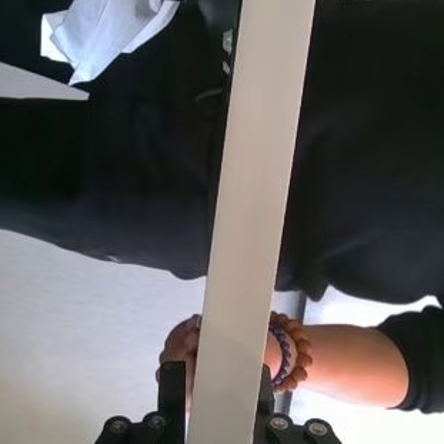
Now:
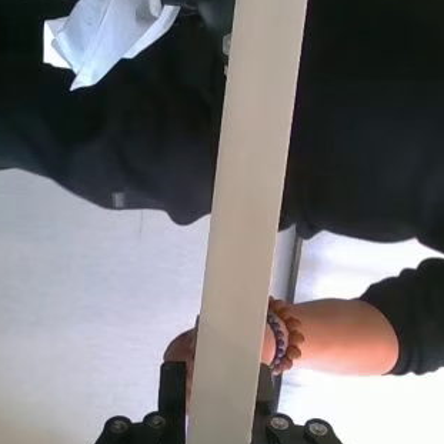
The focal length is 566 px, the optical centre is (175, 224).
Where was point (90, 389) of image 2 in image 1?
[111, 373]
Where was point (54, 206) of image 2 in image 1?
hidden
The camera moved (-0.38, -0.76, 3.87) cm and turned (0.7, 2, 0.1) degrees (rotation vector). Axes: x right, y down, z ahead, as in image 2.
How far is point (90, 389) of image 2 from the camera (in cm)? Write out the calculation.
Match in image 1: (111, 373)
Lens distortion: small
With the camera's turn undone = (111, 373) rotated by (-0.7, -2, -0.1) degrees = (91, 381)
Shift in y = 381 - 389 = -8 px, too small to triangulate
Depth by eye ≈ 136.8 cm
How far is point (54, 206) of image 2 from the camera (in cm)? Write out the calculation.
Match in image 1: hidden, so can't triangulate
Depth by eye ≈ 132.0 cm
